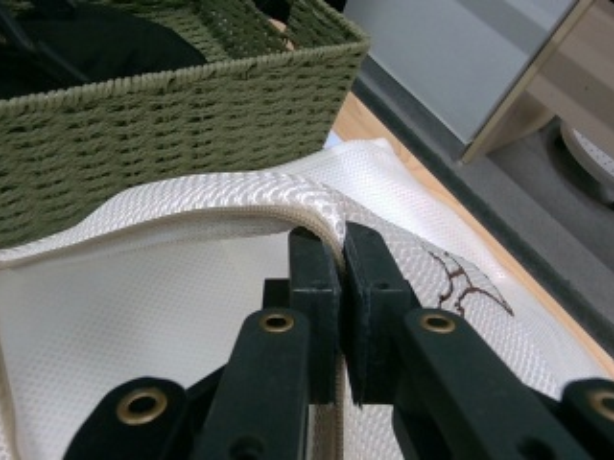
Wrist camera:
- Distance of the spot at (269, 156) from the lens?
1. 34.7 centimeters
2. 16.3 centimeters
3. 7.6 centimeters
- 1. 34.7 centimeters
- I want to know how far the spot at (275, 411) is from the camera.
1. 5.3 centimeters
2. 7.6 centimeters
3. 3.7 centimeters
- 1. 5.3 centimeters
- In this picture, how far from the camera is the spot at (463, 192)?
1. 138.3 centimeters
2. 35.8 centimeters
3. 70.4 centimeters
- 1. 138.3 centimeters
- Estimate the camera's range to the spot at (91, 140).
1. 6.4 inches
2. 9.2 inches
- 2. 9.2 inches
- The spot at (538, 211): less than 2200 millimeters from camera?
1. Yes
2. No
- 1. Yes
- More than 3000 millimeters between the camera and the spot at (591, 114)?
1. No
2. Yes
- 1. No
